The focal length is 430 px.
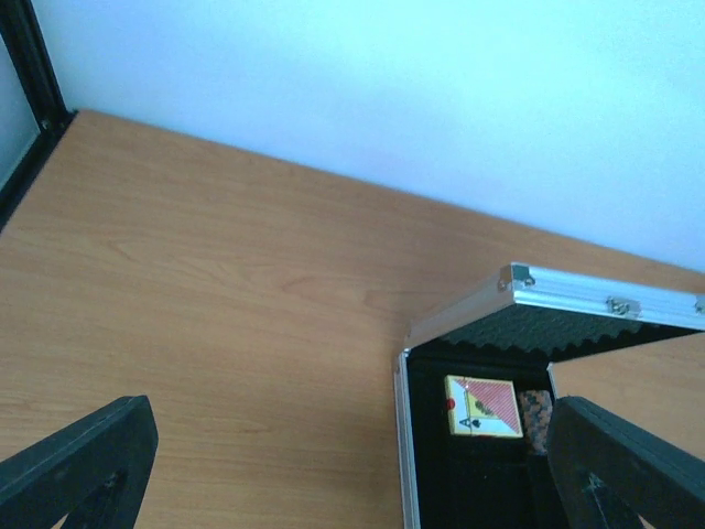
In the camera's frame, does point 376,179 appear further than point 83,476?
Yes

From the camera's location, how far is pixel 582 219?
0.715 metres

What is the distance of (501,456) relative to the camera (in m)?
0.481

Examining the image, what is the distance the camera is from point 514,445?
491 millimetres

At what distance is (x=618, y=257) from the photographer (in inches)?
30.12

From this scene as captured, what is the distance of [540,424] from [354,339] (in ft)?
0.771

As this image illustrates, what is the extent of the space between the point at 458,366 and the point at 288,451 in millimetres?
218

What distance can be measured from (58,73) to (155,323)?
0.364 meters

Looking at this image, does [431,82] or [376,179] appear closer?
[431,82]

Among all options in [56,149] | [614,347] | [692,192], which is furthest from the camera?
[692,192]

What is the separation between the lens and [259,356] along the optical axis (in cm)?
47.6

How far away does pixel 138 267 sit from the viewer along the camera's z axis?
0.485 metres

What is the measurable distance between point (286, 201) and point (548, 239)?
0.448 meters

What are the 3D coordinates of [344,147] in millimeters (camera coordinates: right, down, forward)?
(-6, -171, 618)

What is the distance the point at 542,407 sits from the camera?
500 mm

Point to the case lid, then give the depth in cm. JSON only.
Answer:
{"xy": [584, 299], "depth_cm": 33.5}

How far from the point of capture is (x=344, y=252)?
22.98 inches

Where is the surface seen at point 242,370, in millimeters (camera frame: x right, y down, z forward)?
(-113, 112, 462)
